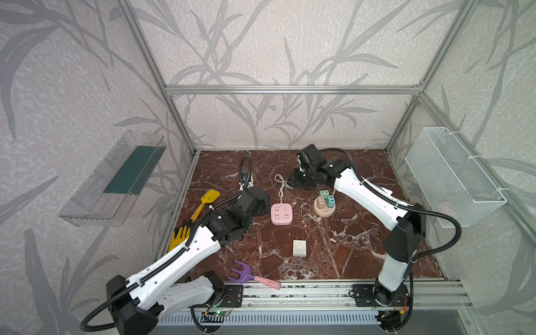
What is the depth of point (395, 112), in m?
1.096
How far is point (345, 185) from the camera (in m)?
0.552
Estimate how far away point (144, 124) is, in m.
0.862
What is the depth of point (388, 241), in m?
0.498
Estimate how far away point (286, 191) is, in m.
1.055
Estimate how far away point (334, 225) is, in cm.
94.0
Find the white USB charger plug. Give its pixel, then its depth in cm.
(299, 247), 84.4 cm
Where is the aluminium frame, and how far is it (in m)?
(170, 90), 0.957 m
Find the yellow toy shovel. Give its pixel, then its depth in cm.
(207, 197), 101.5 cm
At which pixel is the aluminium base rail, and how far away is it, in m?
(426, 297), 0.767 m
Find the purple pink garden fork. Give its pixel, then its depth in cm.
(246, 276), 78.0 cm
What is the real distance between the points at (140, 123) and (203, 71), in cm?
34.9
